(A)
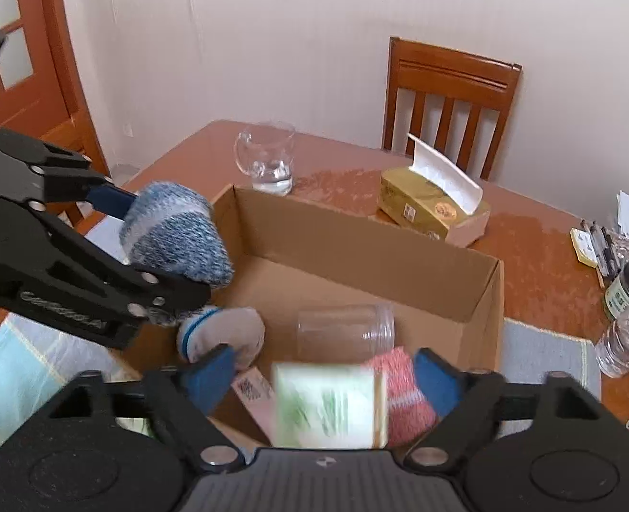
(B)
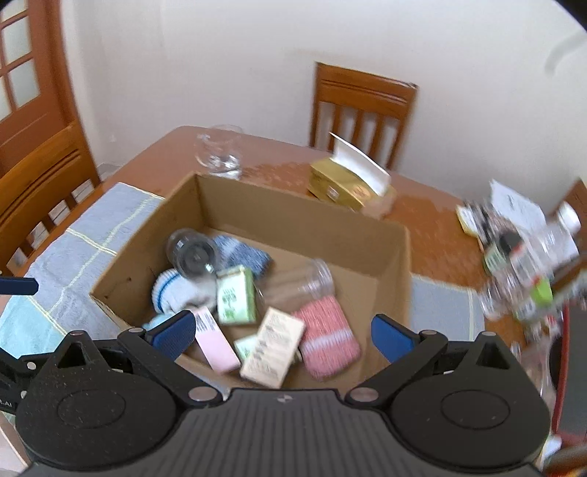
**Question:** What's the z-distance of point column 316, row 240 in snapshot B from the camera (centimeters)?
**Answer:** about 36.3 centimeters

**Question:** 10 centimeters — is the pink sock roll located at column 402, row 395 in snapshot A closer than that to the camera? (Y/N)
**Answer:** N

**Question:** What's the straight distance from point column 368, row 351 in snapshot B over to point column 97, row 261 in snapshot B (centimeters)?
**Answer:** about 41.5 centimeters

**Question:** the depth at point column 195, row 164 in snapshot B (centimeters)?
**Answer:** about 54.8 centimeters

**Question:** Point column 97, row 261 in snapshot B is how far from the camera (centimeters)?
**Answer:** about 36.3 centimeters

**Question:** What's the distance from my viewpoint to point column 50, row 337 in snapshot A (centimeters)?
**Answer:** about 34.6 centimeters

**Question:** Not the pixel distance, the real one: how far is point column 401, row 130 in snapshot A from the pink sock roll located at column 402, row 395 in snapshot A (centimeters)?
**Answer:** about 93.7 centimeters

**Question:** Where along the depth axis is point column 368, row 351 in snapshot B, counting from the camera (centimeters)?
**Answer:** about 29.5 centimeters

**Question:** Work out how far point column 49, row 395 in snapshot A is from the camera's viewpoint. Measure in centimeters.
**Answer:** about 29.3 centimeters

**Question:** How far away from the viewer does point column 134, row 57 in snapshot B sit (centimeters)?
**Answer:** about 101.1 centimeters

